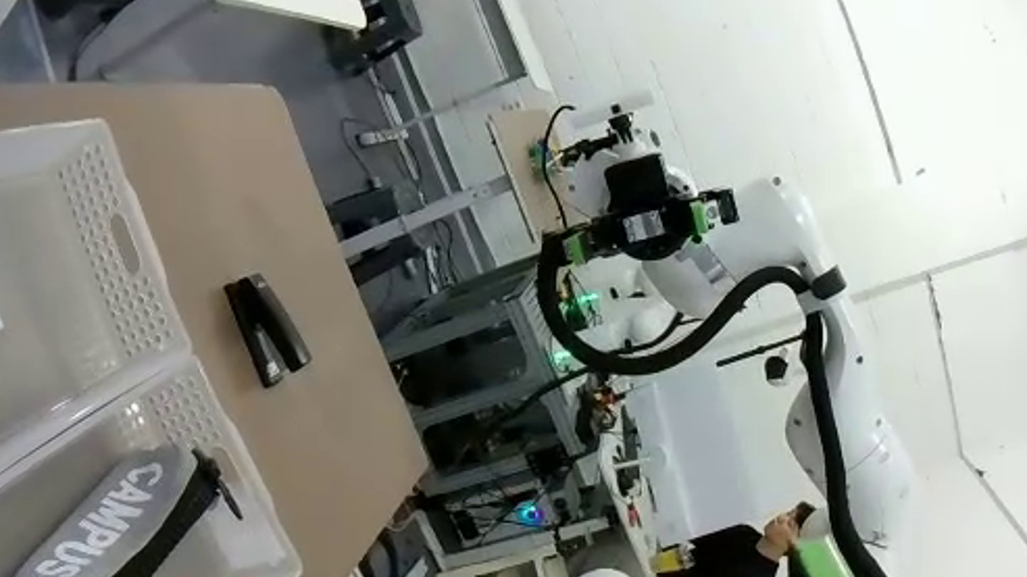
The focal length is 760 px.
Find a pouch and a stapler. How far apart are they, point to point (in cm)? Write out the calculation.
Pouch: pixel (117, 528), depth ≈ 47.0 cm
Stapler: pixel (265, 328), depth ≈ 72.3 cm
Gap across the image ≈ 15.8 cm
Depth gap = 72.3 − 47.0 = 25.3 cm
Distance = √(gap across the image² + depth gap²) = √(15.8² + 25.3²) = 29.8 cm
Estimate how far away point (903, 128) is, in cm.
358.1
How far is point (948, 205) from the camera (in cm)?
368.8
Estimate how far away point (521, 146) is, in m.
2.159
